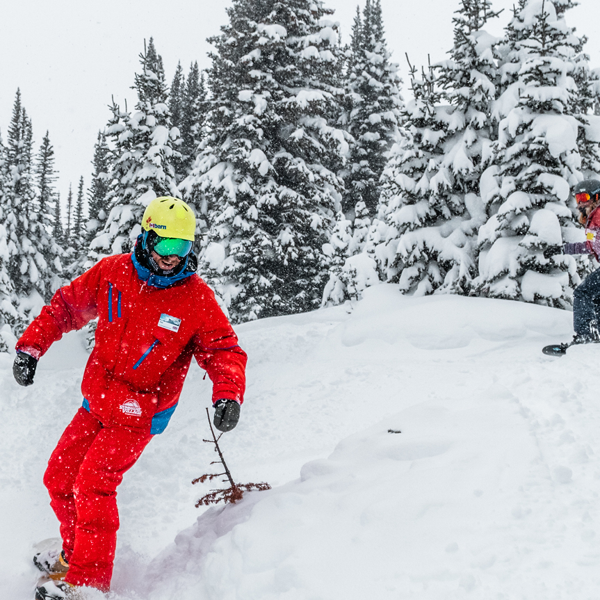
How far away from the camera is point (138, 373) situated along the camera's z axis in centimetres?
348

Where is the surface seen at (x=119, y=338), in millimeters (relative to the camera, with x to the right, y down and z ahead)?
(-1156, 251, 3497)

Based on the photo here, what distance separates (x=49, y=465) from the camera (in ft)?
11.6

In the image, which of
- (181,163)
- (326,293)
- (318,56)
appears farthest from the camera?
(181,163)

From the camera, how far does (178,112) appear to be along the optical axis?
3254 centimetres

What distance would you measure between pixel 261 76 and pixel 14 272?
57.3ft

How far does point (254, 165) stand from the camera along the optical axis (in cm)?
1579

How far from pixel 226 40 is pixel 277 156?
4031 mm

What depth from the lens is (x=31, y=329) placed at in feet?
12.1

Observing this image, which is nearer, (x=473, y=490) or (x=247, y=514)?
(x=473, y=490)

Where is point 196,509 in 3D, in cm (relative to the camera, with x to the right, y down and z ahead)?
(-87, 176, 451)

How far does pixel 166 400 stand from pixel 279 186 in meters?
13.4

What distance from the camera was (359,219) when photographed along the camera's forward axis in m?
21.4

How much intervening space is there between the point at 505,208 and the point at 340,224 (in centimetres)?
982

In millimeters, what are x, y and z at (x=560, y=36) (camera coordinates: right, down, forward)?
(5491, -5540, 11538)

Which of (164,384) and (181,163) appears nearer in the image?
(164,384)

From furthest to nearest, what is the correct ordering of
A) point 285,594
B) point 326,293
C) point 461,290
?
point 326,293 → point 461,290 → point 285,594

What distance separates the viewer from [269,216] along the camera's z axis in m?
16.4

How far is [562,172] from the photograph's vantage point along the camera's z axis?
9693 mm

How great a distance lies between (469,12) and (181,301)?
10712 millimetres

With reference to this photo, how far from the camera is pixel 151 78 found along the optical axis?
695 inches

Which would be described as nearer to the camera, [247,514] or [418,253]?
[247,514]

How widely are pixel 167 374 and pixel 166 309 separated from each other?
0.45 metres
